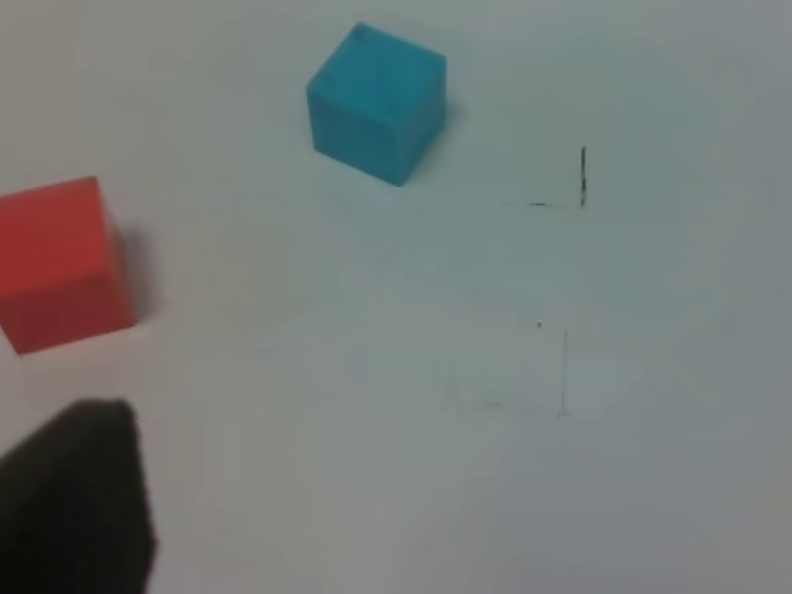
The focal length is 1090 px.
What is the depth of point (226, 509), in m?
0.356
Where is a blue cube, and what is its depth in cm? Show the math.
Position in the image: (375, 102)
Edge pixels: (350, 164), (406, 40)
Size in pixels = sqrt((406 - 350)^2 + (164 - 40)^2) = 136 px
Actual size: about 5.4 cm
Distance = focal length * actual size / size in pixels = 1090 * 5.4 / 136 = 43.3 cm
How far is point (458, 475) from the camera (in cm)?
36.5
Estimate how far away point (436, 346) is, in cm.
39.5
